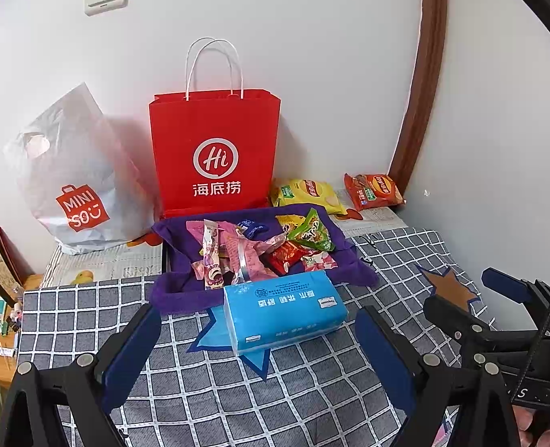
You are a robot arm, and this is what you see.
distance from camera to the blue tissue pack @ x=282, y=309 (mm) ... 300
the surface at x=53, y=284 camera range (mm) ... 321
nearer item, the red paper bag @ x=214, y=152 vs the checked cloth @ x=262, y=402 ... checked cloth
